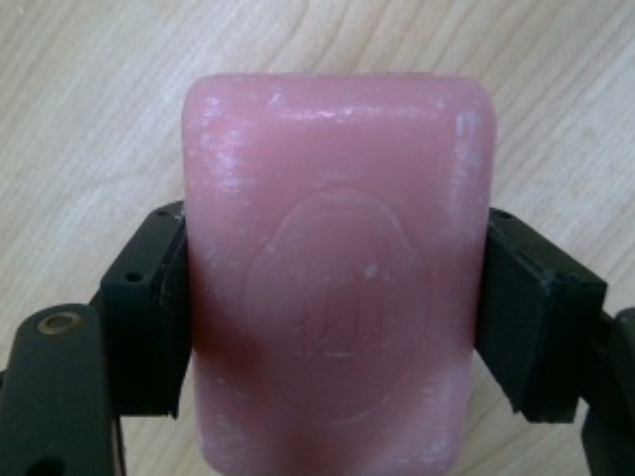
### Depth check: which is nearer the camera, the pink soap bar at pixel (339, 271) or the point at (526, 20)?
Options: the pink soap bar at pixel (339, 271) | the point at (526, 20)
the pink soap bar at pixel (339, 271)

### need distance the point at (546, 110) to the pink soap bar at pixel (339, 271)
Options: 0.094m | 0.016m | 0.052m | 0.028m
0.094m

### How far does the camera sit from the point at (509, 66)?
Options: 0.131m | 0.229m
0.131m

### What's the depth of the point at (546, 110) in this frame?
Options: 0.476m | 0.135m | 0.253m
0.135m

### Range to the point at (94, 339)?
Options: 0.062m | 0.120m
0.062m

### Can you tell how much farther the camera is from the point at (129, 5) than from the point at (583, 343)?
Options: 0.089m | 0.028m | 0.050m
0.050m

